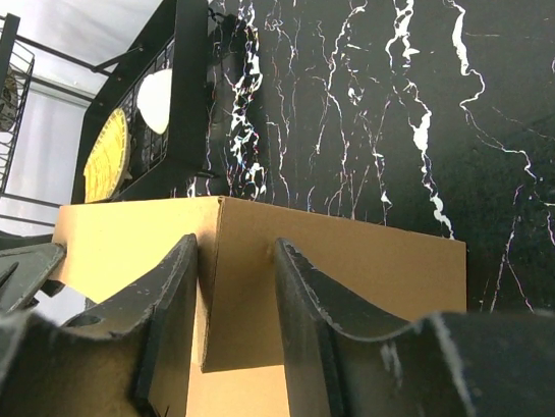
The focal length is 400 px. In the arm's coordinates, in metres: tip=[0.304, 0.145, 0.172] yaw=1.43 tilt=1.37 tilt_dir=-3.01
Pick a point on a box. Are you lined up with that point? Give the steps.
Box: at (411, 273)
Where the gripper would land, going straight down: (237, 246)
Offset right in the picture ≈ 0.009 m
Offset up in the picture ≈ -0.002 m
Picture right, in the arm's axes = (cos(yaw), sin(yaw)) = (cos(1.43), sin(1.43)) = (0.140, 0.990)
Picture up, in the arm's axes = (-sin(yaw), cos(yaw)) = (-0.990, 0.140)
Move = offset right × picture right + offset up × picture up = 0.009 × (0.140, 0.990) + (-0.002) × (-0.990, 0.140) = (0.003, 0.009) m
Goal = tip + move = (0.304, 0.145) + (0.003, 0.009) = (0.307, 0.154) m
Length of the move = √(0.003² + 0.009²) = 0.009 m
Lined up (within 0.02 m)? 0.009 < 0.02, so yes
